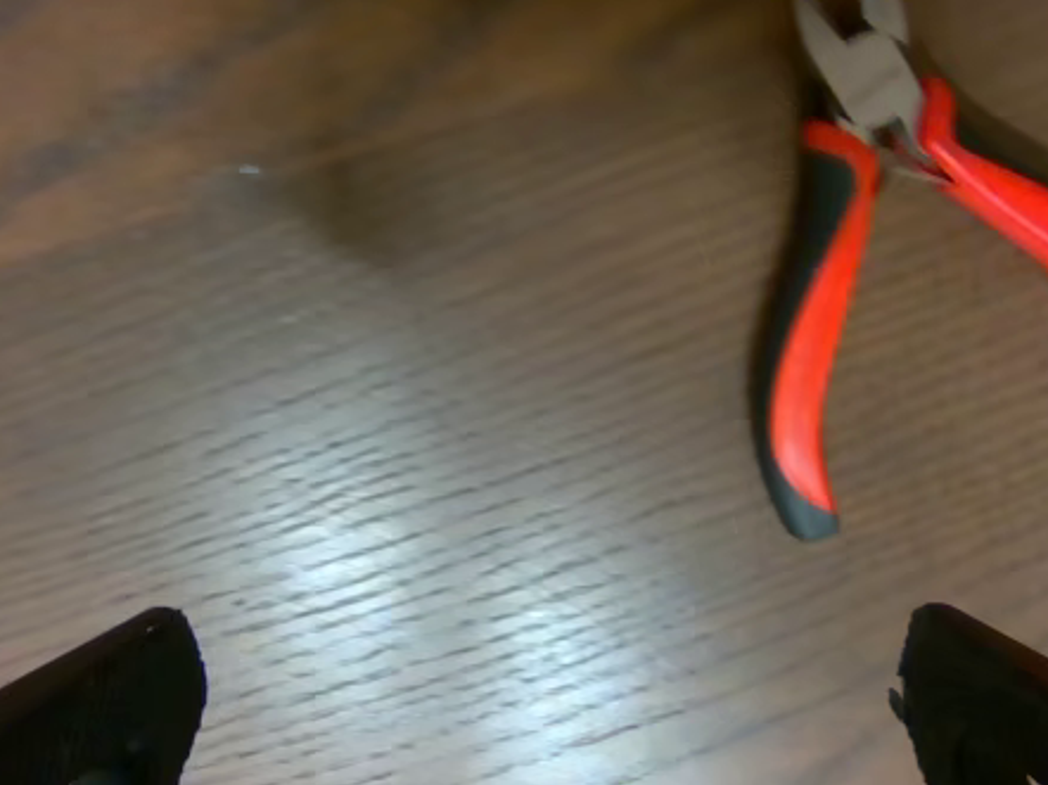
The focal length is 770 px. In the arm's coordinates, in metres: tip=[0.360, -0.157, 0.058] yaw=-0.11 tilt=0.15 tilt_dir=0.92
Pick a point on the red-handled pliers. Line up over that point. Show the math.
Red-handled pliers: at (899, 115)
Where the gripper would land: (511, 458)
Error right in the image: about 0.068 m
Error up in the image: about 0.068 m
Image right, in the arm's axes = (cos(yaw), sin(yaw)) = (cos(-0.11), sin(-0.11)) = (0.994, -0.110)
Image up, in the arm's axes = (-sin(yaw), cos(yaw)) = (0.110, 0.994)
Move = error right * image right + error up * image up = 0.068 * (0.994, -0.110) + 0.068 * (0.110, 0.994) = (0.075, 0.060) m
New position = tip + move = (0.360, -0.157) + (0.075, 0.060) = (0.435, -0.097) m
Distance to move = sqrt(0.075^2 + 0.060^2) = 0.096 m
Lined up already (within 0.02 m)? 0.096 >= 0.02, so no
